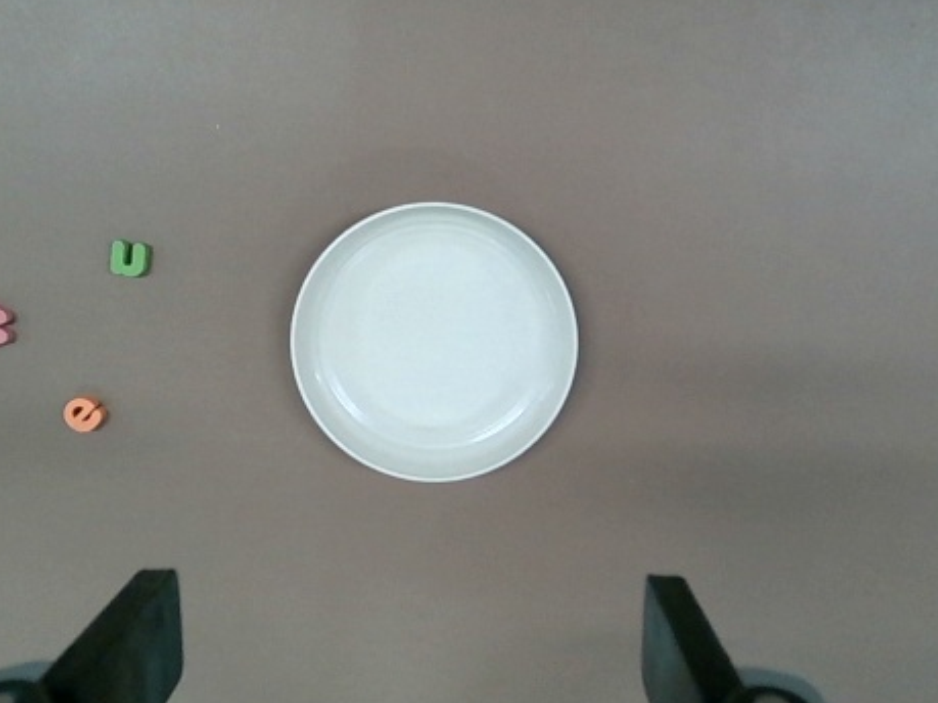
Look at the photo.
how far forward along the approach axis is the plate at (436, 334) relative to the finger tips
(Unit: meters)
The plate at (436, 334): 0.40 metres.
